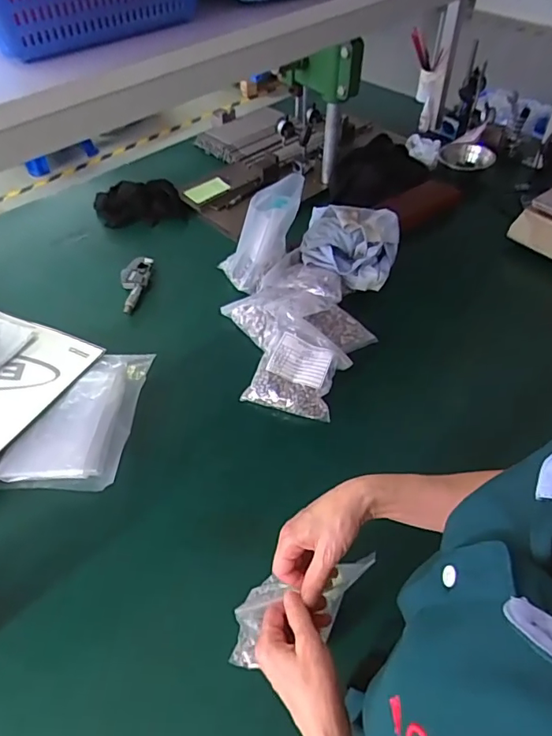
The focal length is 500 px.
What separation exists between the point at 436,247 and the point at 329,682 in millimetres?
911

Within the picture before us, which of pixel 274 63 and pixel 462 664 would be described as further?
pixel 274 63

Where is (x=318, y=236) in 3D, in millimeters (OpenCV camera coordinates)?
(80, -245, 928)

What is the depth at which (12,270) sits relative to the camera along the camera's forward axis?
3.332 ft

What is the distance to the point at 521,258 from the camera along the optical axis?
39.67 inches

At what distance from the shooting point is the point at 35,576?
65.3 centimetres

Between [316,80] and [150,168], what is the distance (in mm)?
469

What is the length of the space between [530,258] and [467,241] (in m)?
0.13

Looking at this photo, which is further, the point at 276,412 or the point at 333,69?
the point at 333,69

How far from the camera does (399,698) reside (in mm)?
250

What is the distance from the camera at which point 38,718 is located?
1.795 feet

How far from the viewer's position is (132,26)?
0.48m

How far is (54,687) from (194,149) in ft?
4.19

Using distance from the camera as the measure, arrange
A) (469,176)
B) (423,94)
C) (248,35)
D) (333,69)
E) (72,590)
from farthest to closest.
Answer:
(423,94) > (469,176) > (333,69) > (72,590) > (248,35)

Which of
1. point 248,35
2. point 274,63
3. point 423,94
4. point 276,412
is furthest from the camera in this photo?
point 423,94

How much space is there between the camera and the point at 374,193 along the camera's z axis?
3.695 ft

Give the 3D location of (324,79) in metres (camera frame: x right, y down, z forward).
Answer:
(0.102, -0.607, 1.052)

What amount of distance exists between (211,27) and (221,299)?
48.6cm

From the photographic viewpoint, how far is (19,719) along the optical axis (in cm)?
54.8

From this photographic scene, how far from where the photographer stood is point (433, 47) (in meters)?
1.24

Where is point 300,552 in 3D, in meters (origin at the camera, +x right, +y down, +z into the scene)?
(0.023, 0.174, 0.471)

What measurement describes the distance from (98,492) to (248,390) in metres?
0.27
